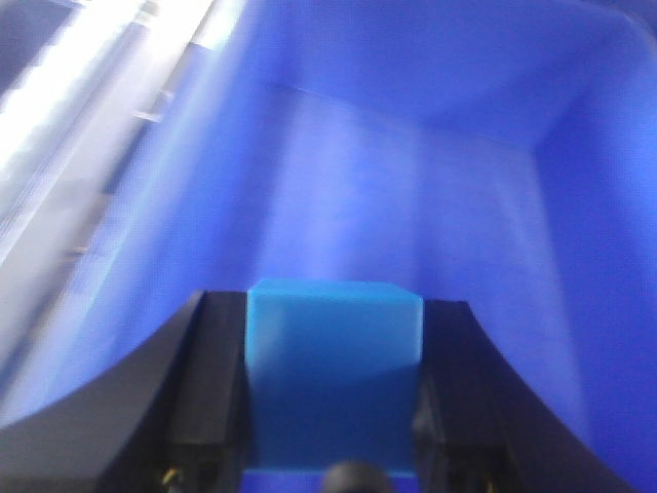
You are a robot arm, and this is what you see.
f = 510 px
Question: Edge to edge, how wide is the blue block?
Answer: 3.1 cm.

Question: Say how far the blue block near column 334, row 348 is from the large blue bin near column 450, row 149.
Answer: 48.1 cm.

